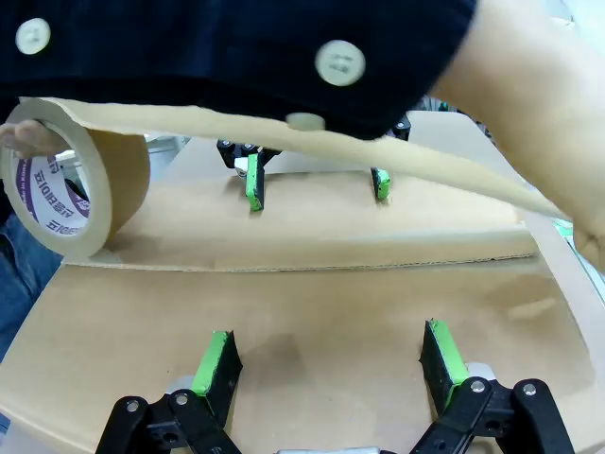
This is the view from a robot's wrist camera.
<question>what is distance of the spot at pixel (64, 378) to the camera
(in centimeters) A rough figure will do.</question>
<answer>Roughly 14 cm.</answer>
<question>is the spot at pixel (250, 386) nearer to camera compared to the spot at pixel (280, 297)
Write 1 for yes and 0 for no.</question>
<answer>1</answer>
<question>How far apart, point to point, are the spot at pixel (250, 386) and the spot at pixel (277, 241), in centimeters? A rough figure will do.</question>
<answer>Somewhere around 11 cm.</answer>
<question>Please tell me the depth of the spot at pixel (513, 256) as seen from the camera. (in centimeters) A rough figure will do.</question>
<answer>Roughly 19 cm.</answer>
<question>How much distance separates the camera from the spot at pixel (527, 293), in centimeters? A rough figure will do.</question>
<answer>16 cm or so.</answer>
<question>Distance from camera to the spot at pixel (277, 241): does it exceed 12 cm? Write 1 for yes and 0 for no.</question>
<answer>1</answer>
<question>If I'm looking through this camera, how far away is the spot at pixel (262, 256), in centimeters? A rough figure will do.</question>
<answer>It's roughly 22 cm from the lens.</answer>
